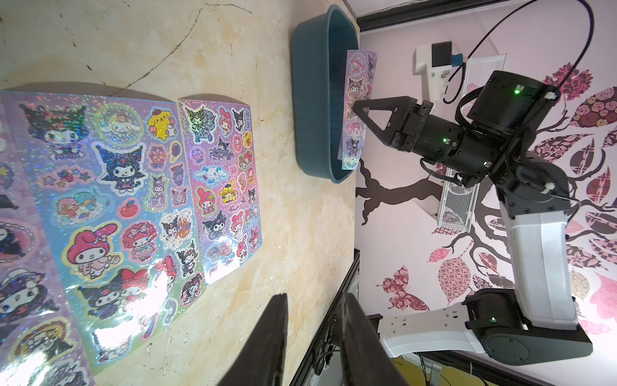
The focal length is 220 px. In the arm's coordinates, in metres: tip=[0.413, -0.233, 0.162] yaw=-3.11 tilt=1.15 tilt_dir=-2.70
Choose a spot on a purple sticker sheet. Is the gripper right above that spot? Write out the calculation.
Purple sticker sheet: at (361, 59)
Spot straight below the gripper: (138, 251)
Gap right in the image ≈ 0.258 m
Gap up in the image ≈ 0.204 m
Image right, in the arm's axes = (cos(yaw), sin(yaw)) = (cos(-3.11), sin(-3.11)) = (-1.000, -0.032)
Image up, in the arm's axes = (-sin(yaw), cos(yaw)) = (0.032, -1.000)
Move = gap right × image right + gap up × image up = 0.258 × (-1.000, -0.032) + 0.204 × (0.032, -1.000) = (-0.251, -0.212) m
New position = tip + move = (0.413, -0.233) + (-0.251, -0.212) = (0.162, -0.445) m
Length of the move = √((-0.251)² + (-0.212)²) = 0.329 m
Lined up (within 0.02 m)? 0.329 ≥ 0.02, so no
